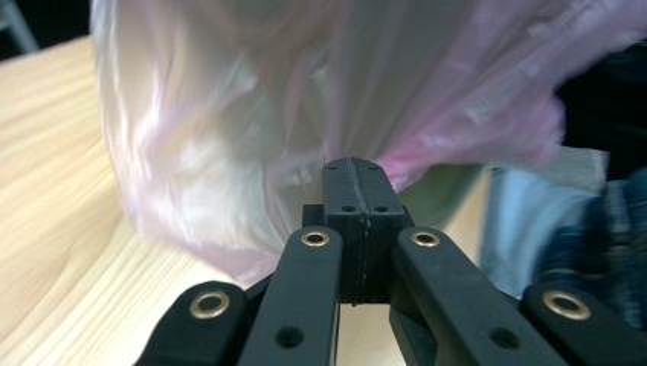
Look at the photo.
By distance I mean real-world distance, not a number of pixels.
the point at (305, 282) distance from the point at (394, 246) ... 27 mm
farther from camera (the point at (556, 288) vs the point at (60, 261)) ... the point at (60, 261)
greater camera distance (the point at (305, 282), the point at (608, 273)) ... the point at (608, 273)
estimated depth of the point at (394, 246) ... 80 mm
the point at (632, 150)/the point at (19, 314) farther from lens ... the point at (632, 150)
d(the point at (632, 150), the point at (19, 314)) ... 611 mm
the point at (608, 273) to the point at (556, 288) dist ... 236 mm
